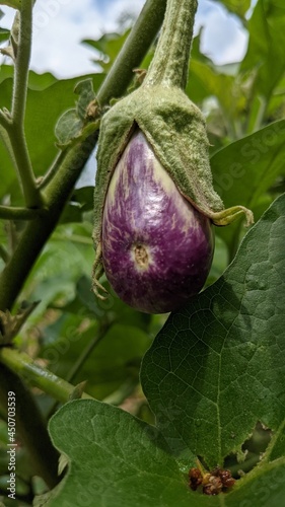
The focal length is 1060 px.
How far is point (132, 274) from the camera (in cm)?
43.0
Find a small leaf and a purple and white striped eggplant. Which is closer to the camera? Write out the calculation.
Small leaf: pixel (84, 96), depth ≈ 51.2 cm
Purple and white striped eggplant: pixel (151, 235), depth ≈ 42.4 cm
Compare the depths: 42.4 < 51.2
Answer: purple and white striped eggplant
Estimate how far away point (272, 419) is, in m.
0.445
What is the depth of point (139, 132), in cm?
44.5
